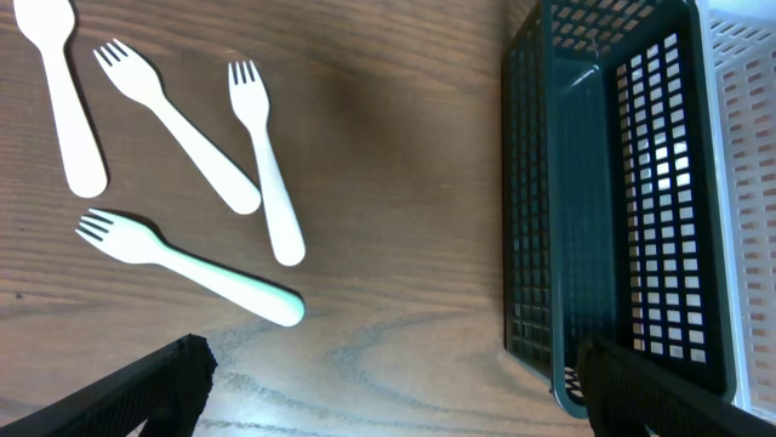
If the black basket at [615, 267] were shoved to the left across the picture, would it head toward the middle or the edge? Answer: the middle
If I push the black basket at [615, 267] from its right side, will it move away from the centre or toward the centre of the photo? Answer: toward the centre
